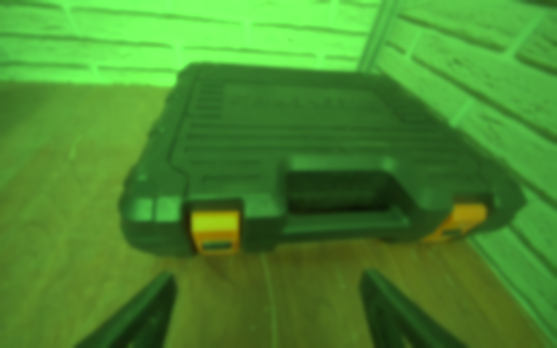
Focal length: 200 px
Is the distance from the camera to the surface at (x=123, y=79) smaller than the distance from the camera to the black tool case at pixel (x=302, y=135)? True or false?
false
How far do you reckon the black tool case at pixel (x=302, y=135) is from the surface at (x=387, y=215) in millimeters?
107
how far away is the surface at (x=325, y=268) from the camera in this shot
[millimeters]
192
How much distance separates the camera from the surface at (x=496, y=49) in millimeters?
237
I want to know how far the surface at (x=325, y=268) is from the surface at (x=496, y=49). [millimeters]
319
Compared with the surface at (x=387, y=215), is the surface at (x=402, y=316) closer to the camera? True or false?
true
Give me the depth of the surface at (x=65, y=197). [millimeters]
217
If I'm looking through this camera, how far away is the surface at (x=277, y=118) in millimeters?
220
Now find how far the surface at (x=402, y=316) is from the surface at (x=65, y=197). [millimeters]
313
